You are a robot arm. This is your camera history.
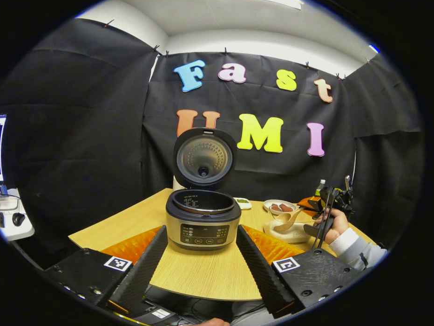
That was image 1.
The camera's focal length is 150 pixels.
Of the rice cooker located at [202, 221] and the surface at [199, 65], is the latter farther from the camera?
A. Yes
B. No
A
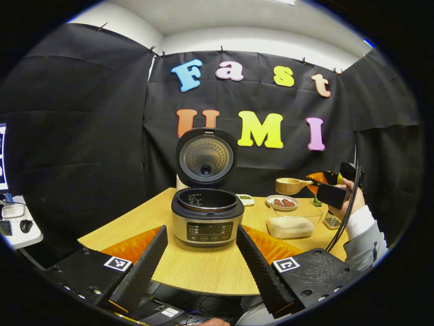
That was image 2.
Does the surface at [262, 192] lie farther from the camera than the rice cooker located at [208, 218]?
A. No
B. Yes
B
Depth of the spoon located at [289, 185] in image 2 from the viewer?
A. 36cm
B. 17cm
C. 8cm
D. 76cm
A
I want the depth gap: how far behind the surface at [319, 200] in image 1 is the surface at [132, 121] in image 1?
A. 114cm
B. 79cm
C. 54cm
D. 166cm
C
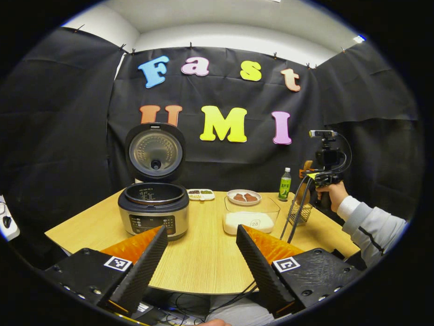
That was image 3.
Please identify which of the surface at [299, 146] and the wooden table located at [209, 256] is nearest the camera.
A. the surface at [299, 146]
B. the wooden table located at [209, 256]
B
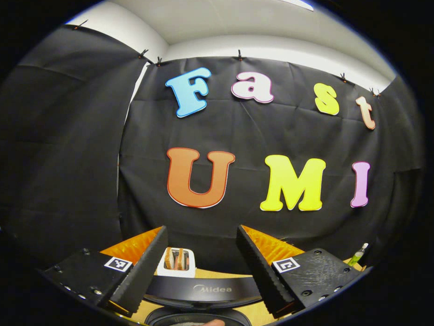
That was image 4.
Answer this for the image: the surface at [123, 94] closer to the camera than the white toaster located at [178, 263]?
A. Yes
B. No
B
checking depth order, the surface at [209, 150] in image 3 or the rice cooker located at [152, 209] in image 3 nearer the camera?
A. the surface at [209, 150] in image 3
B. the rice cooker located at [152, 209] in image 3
B
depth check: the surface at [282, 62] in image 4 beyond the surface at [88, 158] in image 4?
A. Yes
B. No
A
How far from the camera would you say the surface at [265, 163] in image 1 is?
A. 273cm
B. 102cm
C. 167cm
B
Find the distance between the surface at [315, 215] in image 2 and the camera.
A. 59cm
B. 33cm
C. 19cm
A
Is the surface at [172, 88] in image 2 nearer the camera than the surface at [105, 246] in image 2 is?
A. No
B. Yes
A
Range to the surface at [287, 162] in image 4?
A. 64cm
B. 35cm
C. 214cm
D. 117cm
A
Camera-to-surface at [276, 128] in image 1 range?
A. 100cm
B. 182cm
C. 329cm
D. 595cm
A
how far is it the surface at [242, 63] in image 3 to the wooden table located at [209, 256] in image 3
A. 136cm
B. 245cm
A
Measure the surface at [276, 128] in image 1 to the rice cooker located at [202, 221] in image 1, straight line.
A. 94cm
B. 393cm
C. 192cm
A
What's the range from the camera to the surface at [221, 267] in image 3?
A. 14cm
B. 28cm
B
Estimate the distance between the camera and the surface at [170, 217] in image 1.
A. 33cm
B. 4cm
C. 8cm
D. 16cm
A
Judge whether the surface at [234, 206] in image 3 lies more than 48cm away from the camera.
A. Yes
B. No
A
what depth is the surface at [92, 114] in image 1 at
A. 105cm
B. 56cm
B
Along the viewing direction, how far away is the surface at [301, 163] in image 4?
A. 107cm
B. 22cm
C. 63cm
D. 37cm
C
